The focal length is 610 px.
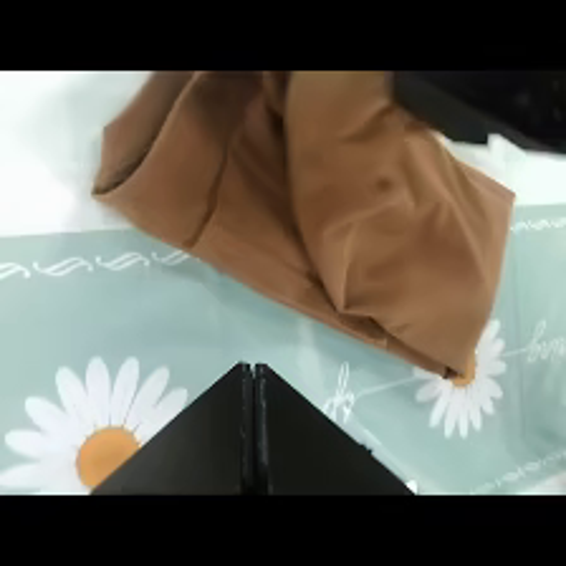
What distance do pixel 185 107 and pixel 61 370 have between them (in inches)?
6.72

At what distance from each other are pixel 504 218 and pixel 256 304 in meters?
0.26

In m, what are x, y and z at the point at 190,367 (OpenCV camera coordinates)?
(-0.045, 0.046, 0.374)

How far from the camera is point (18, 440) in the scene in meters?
0.32

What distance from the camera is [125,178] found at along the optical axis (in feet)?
1.15

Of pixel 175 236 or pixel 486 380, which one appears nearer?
pixel 175 236

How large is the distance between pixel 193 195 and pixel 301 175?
0.248 feet

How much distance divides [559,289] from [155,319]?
1.359 feet

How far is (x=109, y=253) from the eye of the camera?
34.7 centimetres

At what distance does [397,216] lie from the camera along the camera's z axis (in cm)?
44.3

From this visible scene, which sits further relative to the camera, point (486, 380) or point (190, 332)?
point (486, 380)

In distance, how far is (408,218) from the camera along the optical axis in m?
0.45

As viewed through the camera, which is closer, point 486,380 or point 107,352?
point 107,352

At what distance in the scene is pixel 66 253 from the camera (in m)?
0.33

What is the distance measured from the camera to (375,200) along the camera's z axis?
1.397ft

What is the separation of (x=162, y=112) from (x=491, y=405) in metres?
0.37

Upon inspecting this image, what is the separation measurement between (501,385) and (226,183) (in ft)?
1.04

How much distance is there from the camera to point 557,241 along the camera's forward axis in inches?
22.95

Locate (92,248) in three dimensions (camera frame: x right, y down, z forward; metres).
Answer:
(-0.097, -0.025, 0.342)

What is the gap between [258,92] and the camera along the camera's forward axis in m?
0.39

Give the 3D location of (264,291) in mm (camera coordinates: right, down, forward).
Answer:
(0, -1, 400)
